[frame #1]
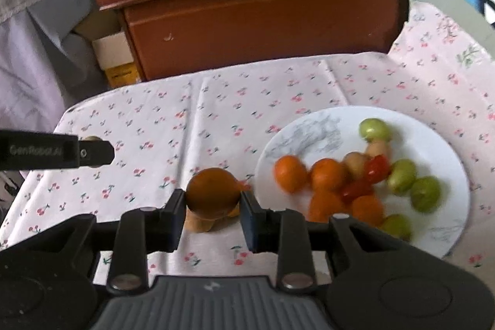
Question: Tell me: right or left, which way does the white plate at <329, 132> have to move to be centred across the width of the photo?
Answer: left

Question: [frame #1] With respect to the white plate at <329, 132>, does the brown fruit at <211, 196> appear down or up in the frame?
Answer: down

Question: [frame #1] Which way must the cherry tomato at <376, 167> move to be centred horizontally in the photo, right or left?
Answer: left

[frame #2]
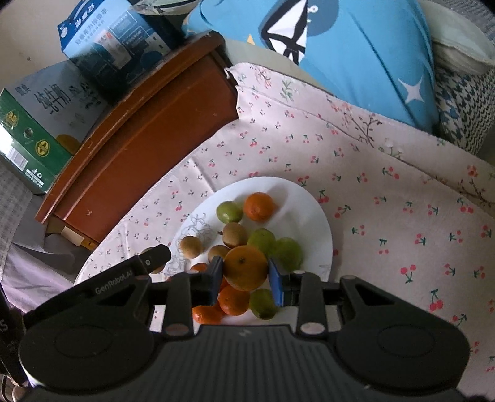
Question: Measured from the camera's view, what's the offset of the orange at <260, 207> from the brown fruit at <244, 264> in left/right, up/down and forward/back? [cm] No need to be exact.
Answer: 2 centimeters right; 3 centimeters up; 10 centimeters forward

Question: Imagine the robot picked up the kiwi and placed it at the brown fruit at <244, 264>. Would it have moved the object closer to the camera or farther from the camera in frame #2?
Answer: closer

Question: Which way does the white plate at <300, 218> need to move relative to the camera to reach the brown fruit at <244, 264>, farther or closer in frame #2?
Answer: closer

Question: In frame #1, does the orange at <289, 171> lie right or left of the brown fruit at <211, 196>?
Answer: right

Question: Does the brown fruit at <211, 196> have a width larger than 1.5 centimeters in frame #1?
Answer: yep

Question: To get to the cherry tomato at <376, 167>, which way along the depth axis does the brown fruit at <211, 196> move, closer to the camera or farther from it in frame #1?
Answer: farther

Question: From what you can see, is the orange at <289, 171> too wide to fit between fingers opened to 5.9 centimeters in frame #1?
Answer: nope

